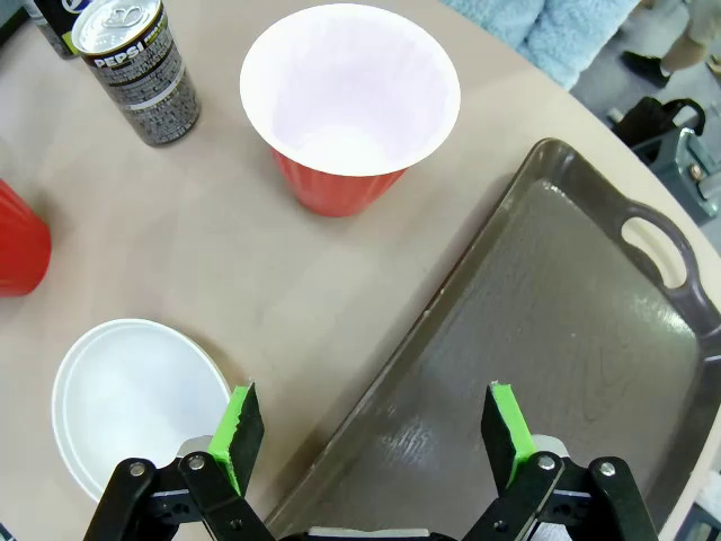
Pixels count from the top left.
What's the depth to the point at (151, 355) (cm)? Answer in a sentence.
In this image, the depth of the point at (151, 355) is roughly 21.9 centimetres.
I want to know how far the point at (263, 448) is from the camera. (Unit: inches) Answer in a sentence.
Looking through the camera, the point at (263, 448) is about 9.1 inches away.
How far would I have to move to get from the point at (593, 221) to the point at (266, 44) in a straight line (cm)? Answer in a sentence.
The estimated distance from the point at (266, 44) to the point at (593, 221) is 25.8 centimetres.
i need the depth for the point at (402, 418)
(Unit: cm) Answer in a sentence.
The point at (402, 418) lies at roughly 24.0 centimetres from the camera.
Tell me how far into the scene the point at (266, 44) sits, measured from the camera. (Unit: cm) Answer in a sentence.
From where the picture was taken, the point at (266, 44) is about 16.0 centimetres away.
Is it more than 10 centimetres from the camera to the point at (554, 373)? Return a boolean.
true
